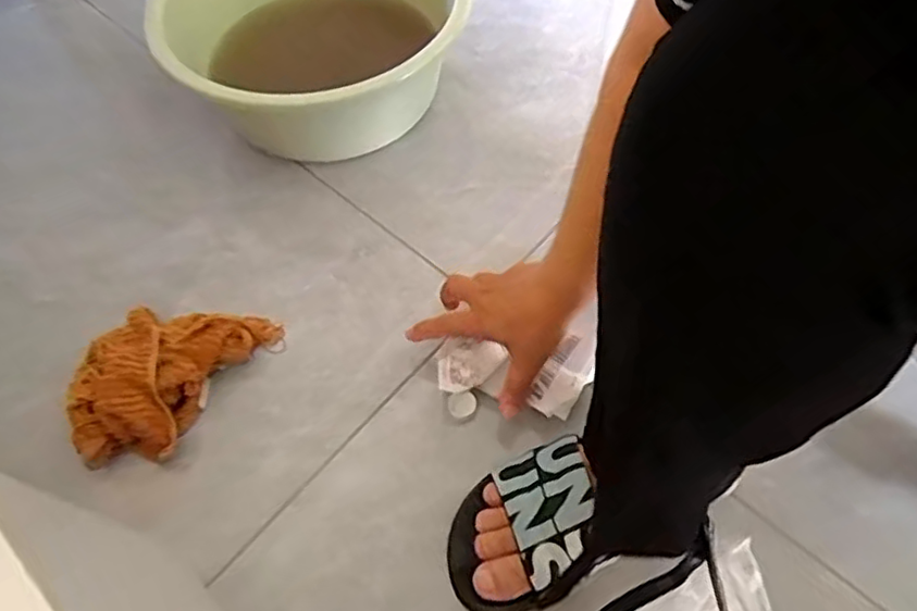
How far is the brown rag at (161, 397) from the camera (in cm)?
61.0
